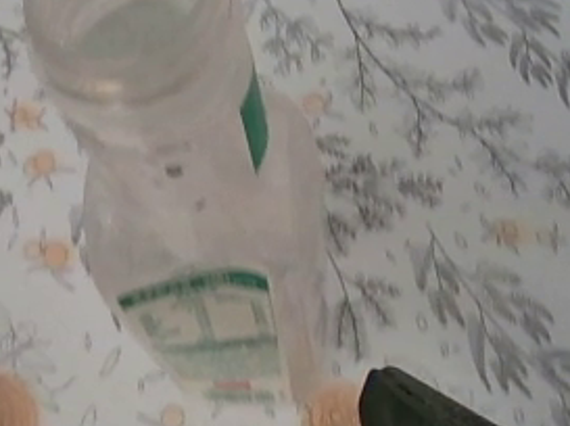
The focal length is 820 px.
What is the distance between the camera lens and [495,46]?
374mm

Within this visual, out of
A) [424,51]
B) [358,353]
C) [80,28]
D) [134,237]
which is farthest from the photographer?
[424,51]

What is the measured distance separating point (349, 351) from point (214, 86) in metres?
0.187

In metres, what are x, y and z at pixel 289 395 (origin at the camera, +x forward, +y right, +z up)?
(0.293, 0.001, -0.065)

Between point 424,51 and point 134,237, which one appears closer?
point 134,237

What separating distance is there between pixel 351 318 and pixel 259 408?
5.0cm

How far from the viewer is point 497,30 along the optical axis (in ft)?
1.238

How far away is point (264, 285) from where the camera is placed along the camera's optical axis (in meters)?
0.212

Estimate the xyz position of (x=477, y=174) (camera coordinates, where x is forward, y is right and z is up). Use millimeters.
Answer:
(348, 75, 15)

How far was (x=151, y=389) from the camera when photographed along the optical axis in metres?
0.317

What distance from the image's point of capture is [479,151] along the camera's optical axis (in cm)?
35.2

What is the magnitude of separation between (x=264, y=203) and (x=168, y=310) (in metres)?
0.045

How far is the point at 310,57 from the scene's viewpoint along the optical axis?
0.380 meters

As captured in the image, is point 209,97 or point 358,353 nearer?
point 209,97

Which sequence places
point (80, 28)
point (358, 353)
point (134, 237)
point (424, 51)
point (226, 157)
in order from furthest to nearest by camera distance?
point (424, 51) > point (358, 353) > point (134, 237) > point (226, 157) > point (80, 28)

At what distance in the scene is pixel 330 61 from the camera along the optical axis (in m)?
0.377

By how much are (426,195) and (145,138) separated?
0.208 meters

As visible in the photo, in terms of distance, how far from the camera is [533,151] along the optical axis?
1.149 ft

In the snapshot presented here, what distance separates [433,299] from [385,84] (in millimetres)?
100

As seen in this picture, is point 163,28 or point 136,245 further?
point 136,245

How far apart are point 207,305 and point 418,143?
0.166 m

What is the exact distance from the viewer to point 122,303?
0.698 feet

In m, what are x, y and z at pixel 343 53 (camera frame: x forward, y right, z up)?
(0.379, 0.024, 0.070)
